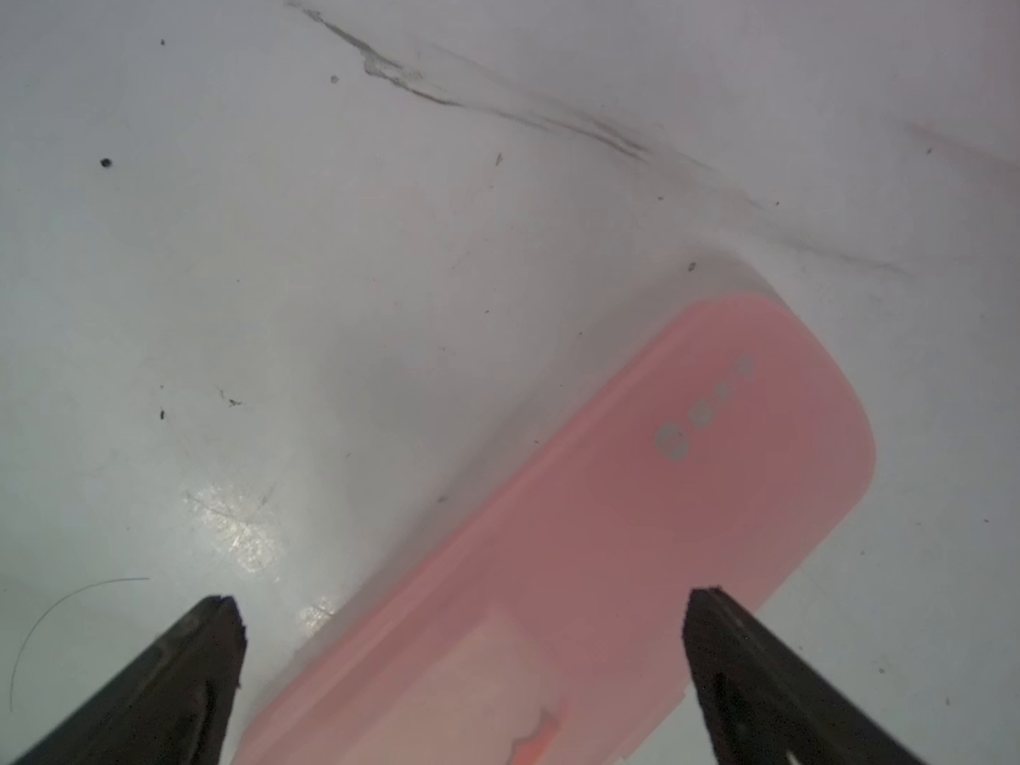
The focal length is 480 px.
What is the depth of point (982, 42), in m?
0.173
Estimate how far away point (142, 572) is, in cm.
13.7
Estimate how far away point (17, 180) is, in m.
0.135
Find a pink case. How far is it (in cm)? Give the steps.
Pixel: (518, 660)
Opposite edges: (484, 506), (674, 706)
Apparent size = √((674 - 484)² + (706 - 506)²) = 276 px
Actual size ≈ 8.9 cm
Distance from the camera = focal length × actual size / apparent size = 480 × 8.9 / 276 = 15.5 cm
